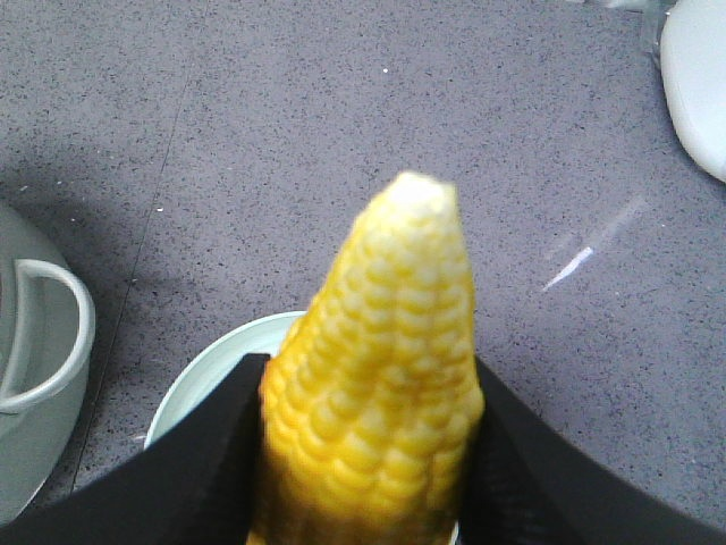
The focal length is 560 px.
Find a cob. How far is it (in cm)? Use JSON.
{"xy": [371, 396], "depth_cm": 8.8}
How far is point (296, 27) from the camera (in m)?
0.509
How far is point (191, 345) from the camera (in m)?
0.395
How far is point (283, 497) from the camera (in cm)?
9.6
